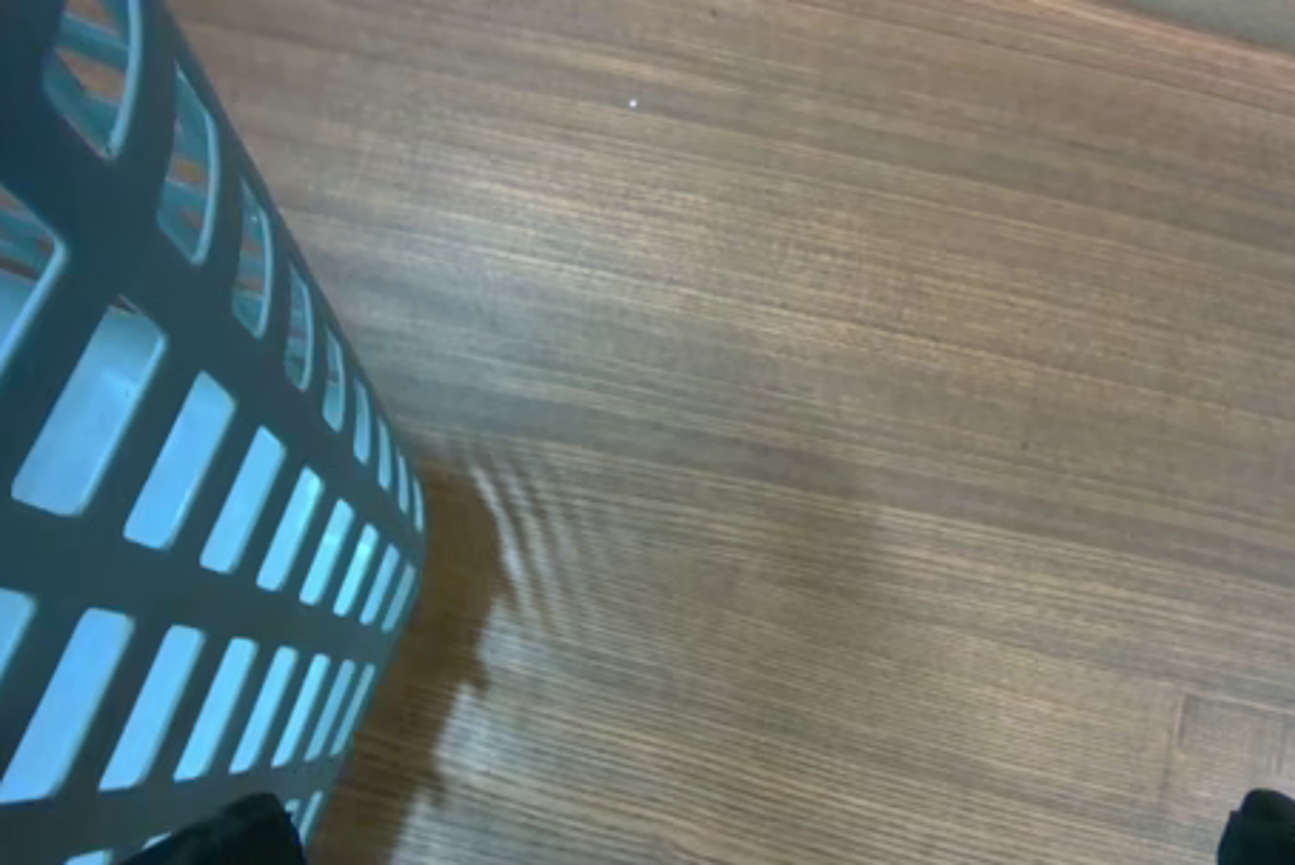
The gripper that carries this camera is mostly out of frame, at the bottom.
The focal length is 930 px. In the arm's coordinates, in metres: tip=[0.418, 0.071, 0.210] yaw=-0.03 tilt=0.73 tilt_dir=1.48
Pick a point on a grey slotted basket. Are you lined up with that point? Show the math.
Grey slotted basket: pixel (141, 489)
Going straight down, the gripper lands at: (728, 795)
Gap right in the image: about -0.086 m
Gap up in the image: about 0.044 m
Image right, in the arm's axes = (cos(yaw), sin(yaw)) = (cos(-0.03), sin(-0.03)) = (1.000, -0.030)
Image up, in the arm's axes = (-sin(yaw), cos(yaw)) = (0.030, 1.000)
Move = gap right * image right + gap up * image up = -0.086 * (1.000, -0.030) + 0.044 * (0.030, 1.000) = (-0.085, 0.047) m
Target = tip + move = (0.418, 0.071) + (-0.085, 0.047) = (0.333, 0.118) m
Length of the move = sqrt((-0.085)^2 + 0.047^2) = 0.097 m
Lined up (within 0.02 m)? 0.097 >= 0.02, so no
